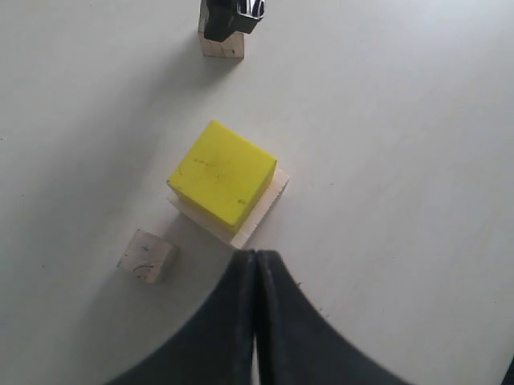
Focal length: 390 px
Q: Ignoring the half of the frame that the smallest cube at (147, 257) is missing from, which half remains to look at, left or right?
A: Left
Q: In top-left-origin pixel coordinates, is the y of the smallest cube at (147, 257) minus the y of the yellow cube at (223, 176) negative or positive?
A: Positive
